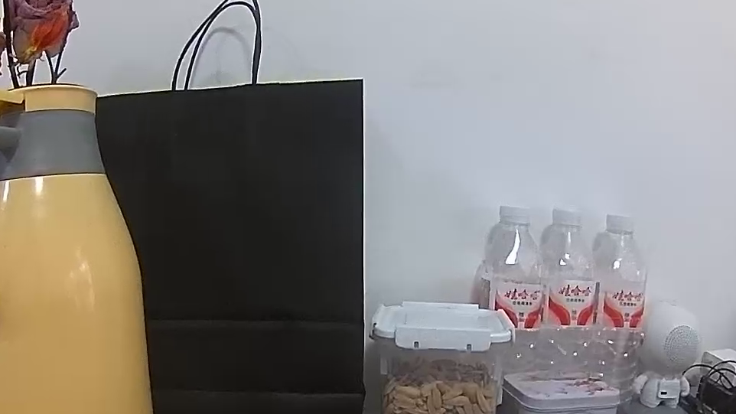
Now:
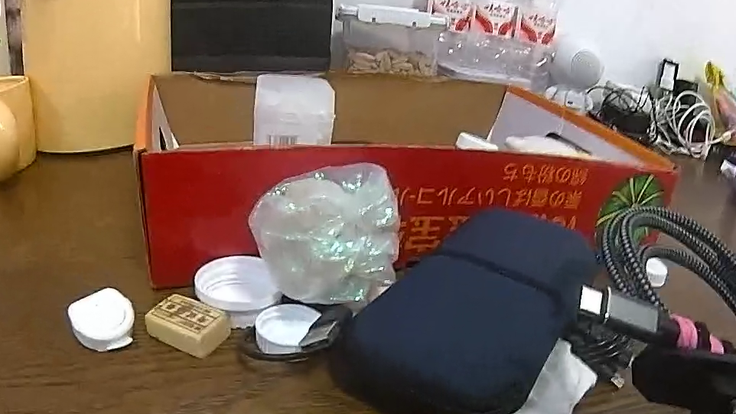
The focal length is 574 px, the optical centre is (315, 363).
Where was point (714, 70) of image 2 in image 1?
out of view
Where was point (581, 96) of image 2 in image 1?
[675, 382]
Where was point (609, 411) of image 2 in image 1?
out of view
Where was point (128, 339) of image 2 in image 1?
out of view
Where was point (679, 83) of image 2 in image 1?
out of view
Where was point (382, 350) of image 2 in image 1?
out of view
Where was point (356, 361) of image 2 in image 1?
out of view
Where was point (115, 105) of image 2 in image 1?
out of view
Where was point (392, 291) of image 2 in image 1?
out of view
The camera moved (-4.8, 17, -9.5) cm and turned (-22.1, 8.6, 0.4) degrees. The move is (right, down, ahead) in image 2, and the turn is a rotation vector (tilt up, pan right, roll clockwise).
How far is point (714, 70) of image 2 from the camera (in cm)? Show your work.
In image 1: out of view, so can't triangulate
Depth by eye ≈ 67.9 cm
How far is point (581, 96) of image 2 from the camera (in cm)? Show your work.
In image 1: (675, 382)
Lens distortion: too large to triangulate
Depth by eye ≈ 68.6 cm
